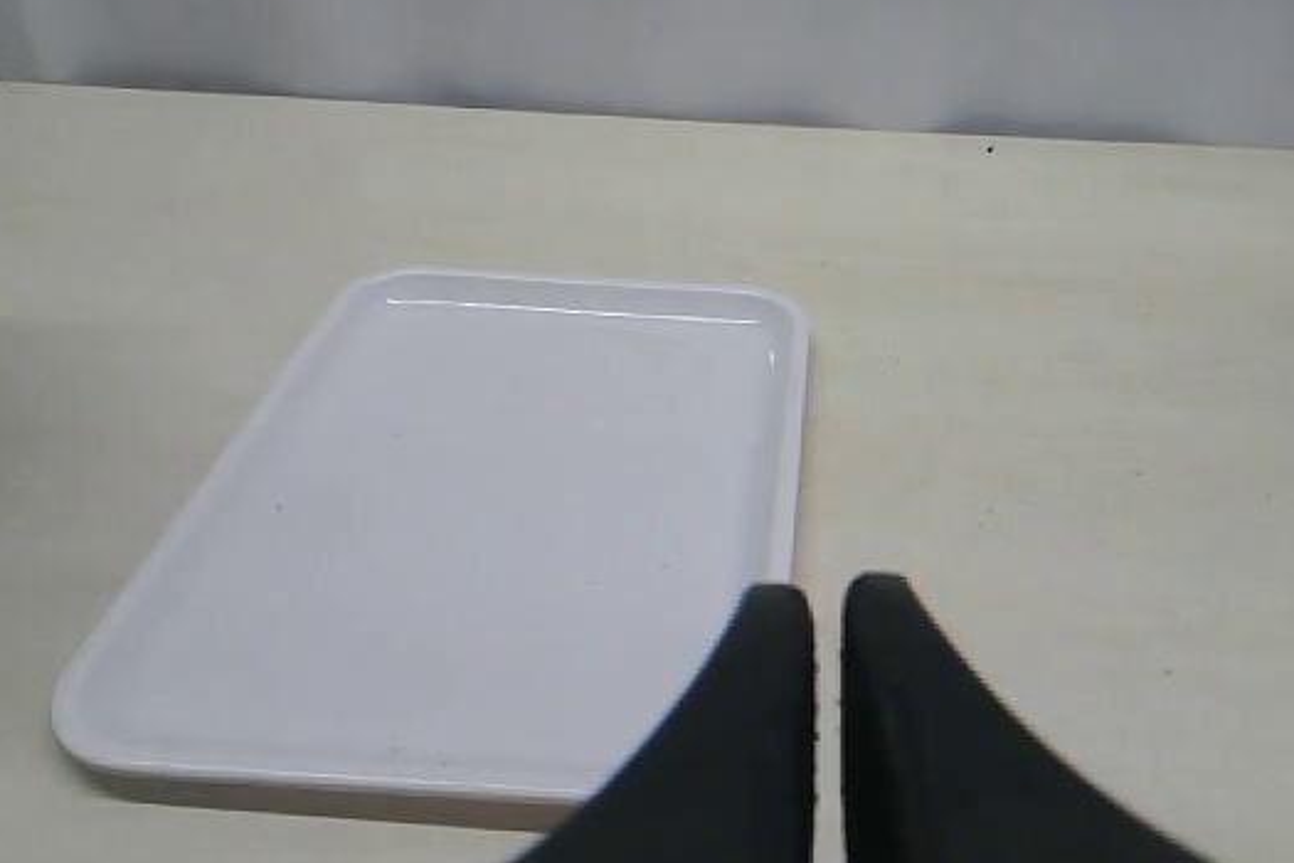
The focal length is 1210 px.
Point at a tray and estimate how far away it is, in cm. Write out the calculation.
Position in the image: (489, 521)
Edges: (179, 518), (789, 554)
Span in pixels = sqrt((789 - 179)^2 + (554 - 518)^2) = 611 px
Physical span: about 19.2 cm
Depth = focal length * physical span / span in pixels = 1210 * 19.2 / 611 = 38.0 cm
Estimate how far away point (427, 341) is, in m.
0.482
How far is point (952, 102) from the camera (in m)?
0.666
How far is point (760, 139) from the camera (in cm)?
65.7
